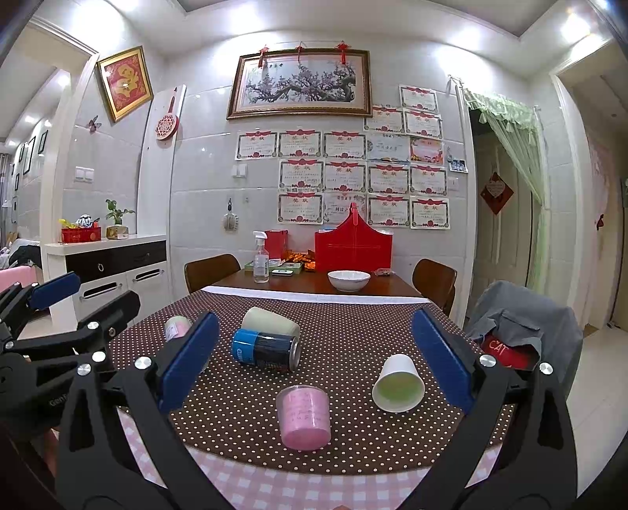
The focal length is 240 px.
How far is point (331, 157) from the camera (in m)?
1.447
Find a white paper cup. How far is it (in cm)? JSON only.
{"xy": [400, 388], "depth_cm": 29.9}
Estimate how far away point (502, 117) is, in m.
1.290
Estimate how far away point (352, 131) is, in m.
1.424
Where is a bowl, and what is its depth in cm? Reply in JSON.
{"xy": [345, 280], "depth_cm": 89.6}
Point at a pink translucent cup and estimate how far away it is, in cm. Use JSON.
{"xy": [302, 404], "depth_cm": 23.8}
